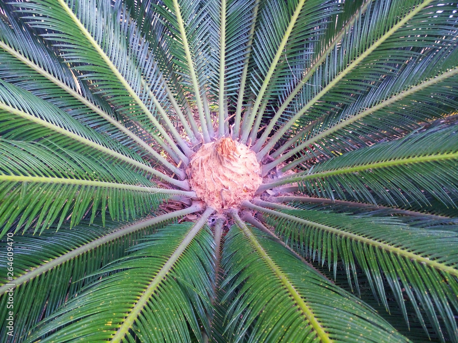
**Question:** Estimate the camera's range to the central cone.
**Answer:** 106.9 cm

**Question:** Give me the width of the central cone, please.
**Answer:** 23.0 cm

